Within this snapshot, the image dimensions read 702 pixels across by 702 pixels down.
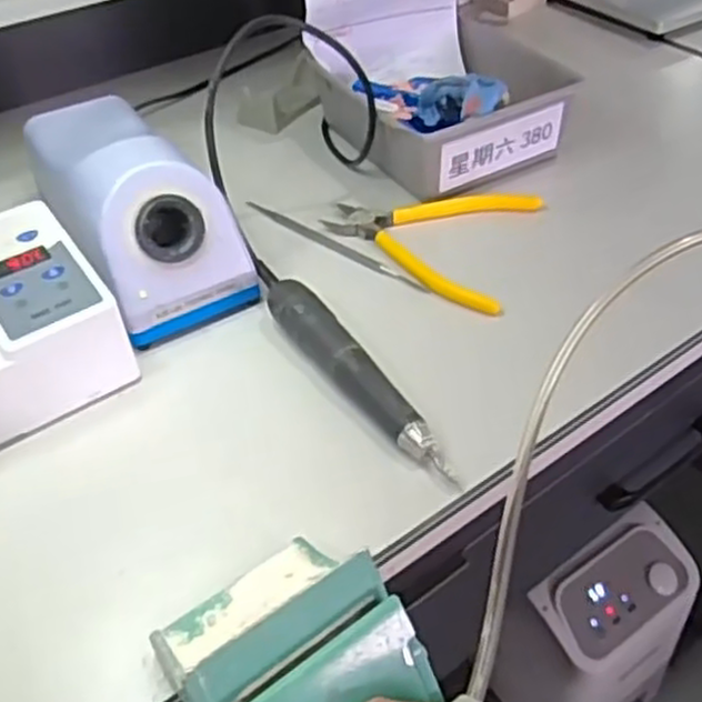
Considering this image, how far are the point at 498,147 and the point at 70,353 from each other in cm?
33.0

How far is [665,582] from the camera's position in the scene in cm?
96.0

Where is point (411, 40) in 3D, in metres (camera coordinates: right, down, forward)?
(0.051, -0.264, 0.662)

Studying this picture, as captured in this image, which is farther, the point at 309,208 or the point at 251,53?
the point at 251,53

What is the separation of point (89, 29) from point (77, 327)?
0.46 m

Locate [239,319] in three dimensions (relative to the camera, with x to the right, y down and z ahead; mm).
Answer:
(-70, -20, 504)

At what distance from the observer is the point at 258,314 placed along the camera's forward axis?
504 mm

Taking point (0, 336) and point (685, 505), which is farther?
point (685, 505)

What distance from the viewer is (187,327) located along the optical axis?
0.49 metres

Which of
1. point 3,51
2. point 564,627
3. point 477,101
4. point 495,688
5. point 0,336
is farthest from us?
point 495,688

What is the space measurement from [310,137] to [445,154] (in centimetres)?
15.2

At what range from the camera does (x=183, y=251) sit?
470mm

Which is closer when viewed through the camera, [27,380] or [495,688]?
[27,380]

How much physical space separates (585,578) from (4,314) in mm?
745

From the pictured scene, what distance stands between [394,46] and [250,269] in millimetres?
282

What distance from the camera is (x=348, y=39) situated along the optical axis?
64.6 centimetres

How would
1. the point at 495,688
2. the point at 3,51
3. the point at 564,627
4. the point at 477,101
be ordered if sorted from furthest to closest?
1. the point at 495,688
2. the point at 564,627
3. the point at 3,51
4. the point at 477,101

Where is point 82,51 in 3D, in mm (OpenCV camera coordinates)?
(-259, -289, 770)

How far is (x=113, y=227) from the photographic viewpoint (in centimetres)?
45.6

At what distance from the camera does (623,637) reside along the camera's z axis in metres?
0.93

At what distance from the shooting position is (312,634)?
28.1cm

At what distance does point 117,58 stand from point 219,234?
1.343 ft

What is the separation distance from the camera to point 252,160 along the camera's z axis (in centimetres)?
63.2
